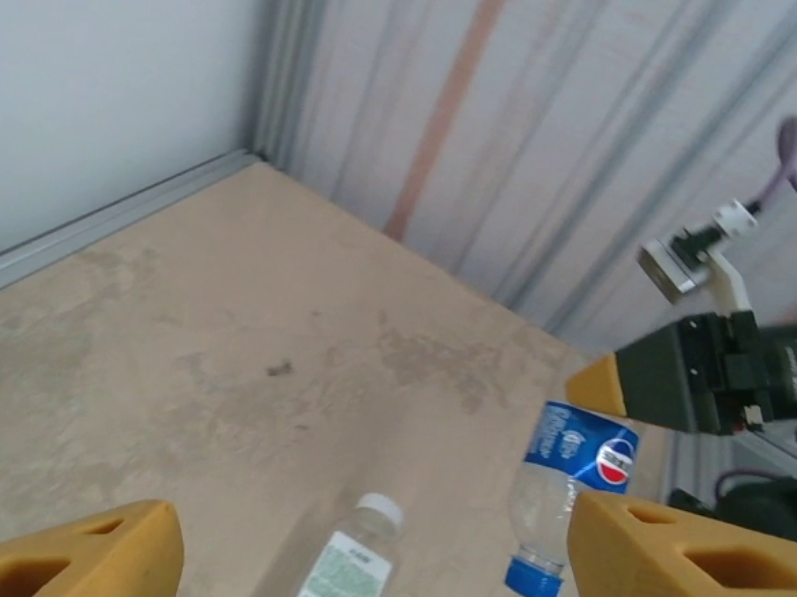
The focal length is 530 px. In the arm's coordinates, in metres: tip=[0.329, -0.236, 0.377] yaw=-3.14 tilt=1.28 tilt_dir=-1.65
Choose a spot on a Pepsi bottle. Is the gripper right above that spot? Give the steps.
Pepsi bottle: at (575, 480)
Spot straight below the gripper: below the image
Error right in the image ~ 0.168 m
Error up in the image ~ 0.118 m
Image right, in the arm's axes = (cos(yaw), sin(yaw)) = (cos(-3.14), sin(-3.14)) = (-1.000, -0.002)
Image up, in the arm's axes = (-sin(yaw), cos(yaw)) = (0.002, -1.000)
Move = error right * image right + error up * image up = 0.168 * (-1.000, -0.002) + 0.118 * (0.002, -1.000) = (-0.168, -0.118) m
Goal = tip + move = (0.329, -0.236) + (-0.168, -0.118) = (0.161, -0.354) m
Distance to move = sqrt((-0.168)**2 + (-0.118)**2) = 0.205 m
Lined up (within 0.02 m)? 0.205 >= 0.02, so no
